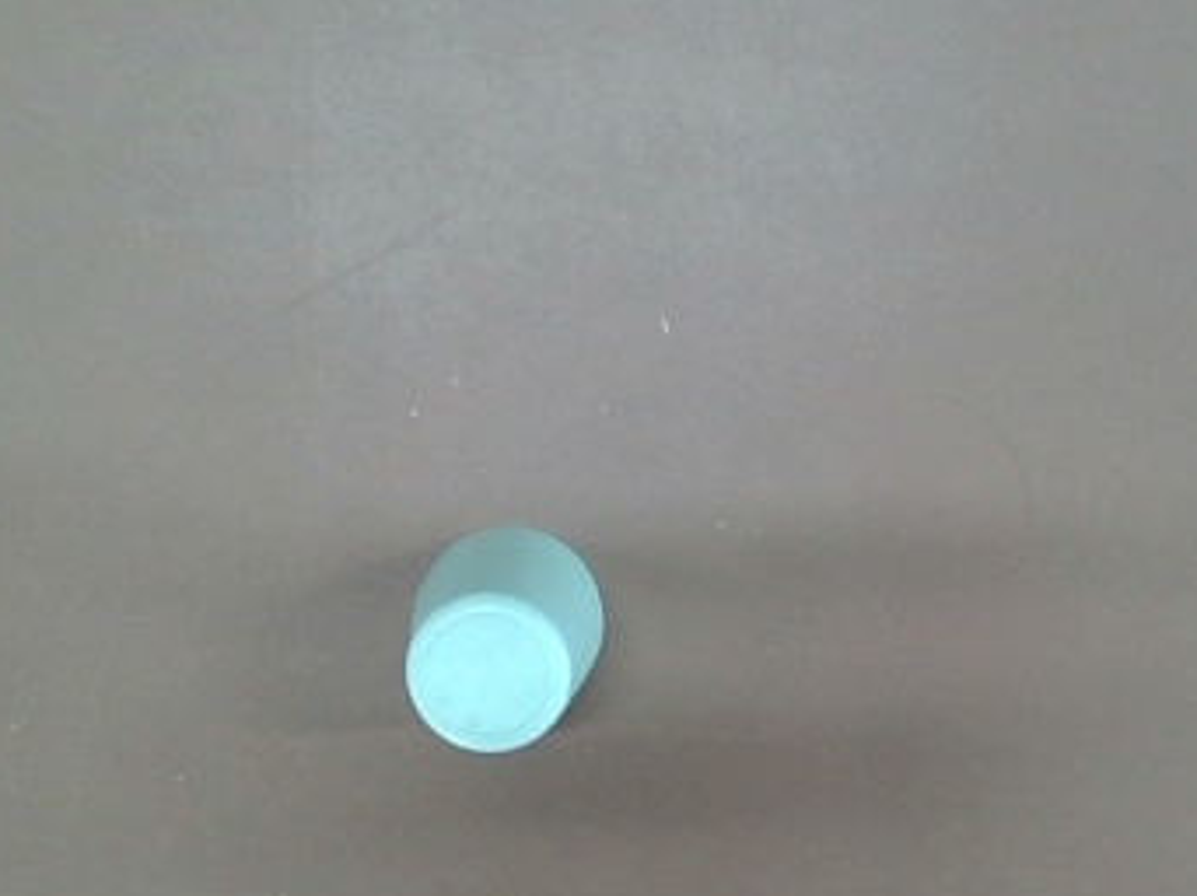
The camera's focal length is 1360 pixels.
Find the true width of the light blue cup. Answer in a sentence.
Answer:
A gripper closing on the light blue cup needs an opening of about 2.5 inches.
